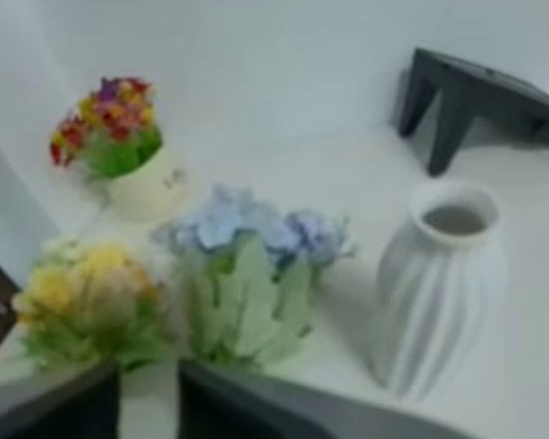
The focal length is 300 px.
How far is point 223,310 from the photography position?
7.14 inches

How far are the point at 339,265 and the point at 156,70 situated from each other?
1.174 feet

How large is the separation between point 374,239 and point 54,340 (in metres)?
0.28

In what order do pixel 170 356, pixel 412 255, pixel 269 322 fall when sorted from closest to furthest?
pixel 412 255 < pixel 269 322 < pixel 170 356

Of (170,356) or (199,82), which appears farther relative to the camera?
(199,82)

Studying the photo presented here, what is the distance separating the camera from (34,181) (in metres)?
0.33

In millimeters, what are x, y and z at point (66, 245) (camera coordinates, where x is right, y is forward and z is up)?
(-178, 218, -25)

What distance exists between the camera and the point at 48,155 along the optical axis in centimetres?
35.3

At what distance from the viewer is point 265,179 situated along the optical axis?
0.40 m

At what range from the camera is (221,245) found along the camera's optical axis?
0.19m

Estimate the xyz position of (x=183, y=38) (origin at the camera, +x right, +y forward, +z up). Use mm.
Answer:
(-104, 360, 248)

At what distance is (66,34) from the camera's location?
34.3cm

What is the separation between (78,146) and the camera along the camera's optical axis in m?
0.30

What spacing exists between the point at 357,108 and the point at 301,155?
0.325 ft

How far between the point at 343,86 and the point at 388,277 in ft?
1.06

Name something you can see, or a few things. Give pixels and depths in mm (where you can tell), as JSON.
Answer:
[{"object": "yellow flowers", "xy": [92, 296], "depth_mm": 178}, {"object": "vase", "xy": [434, 285]}, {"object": "blue flowers", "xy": [255, 245], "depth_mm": 190}]

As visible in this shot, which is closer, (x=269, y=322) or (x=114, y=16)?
(x=269, y=322)

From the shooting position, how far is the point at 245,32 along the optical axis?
0.36 m
